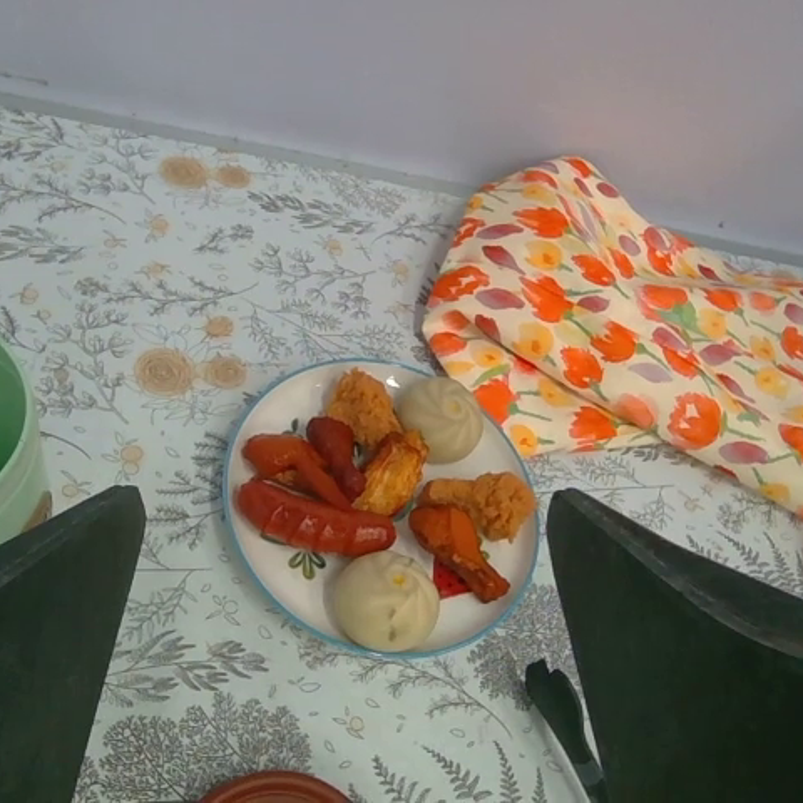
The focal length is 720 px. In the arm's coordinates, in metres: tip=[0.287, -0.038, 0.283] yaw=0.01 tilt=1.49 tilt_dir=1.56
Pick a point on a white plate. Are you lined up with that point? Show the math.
White plate: at (291, 569)
Spot straight below the gripper: (219, 748)
Error right in the picture: about 0.031 m
Error up in the picture: about 0.098 m
Picture right, in the arm's axes = (cos(yaw), sin(yaw)) = (cos(0.01), sin(0.01)) = (1.000, 0.010)
Picture up, in the arm's axes = (-sin(yaw), cos(yaw)) = (-0.010, 1.000)
Move = error right * picture right + error up * picture up = 0.031 * (1.000, 0.010) + 0.098 * (-0.010, 1.000) = (0.030, 0.098) m
New position = tip + move = (0.287, -0.038) + (0.030, 0.098) = (0.317, 0.060) m
Length of the move = sqrt(0.030^2 + 0.098^2) = 0.102 m
Lined up (within 0.02 m)? 0.102 >= 0.02, so no
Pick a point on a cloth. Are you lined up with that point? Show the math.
Cloth: at (616, 343)
Spot straight below the gripper: (219, 748)
Error right in the picture: about 0.261 m
Error up in the picture: about 0.284 m
Picture right, in the arm's axes = (cos(yaw), sin(yaw)) = (cos(0.01), sin(0.01)) = (1.000, 0.010)
Picture up, in the arm's axes = (-sin(yaw), cos(yaw)) = (-0.010, 1.000)
Move = error right * picture right + error up * picture up = 0.261 * (1.000, 0.010) + 0.284 * (-0.010, 1.000) = (0.258, 0.287) m
New position = tip + move = (0.287, -0.038) + (0.258, 0.287) = (0.545, 0.249) m
Length of the move = sqrt(0.258^2 + 0.287^2) = 0.386 m
Lined up (within 0.02 m)? 0.386 >= 0.02, so no
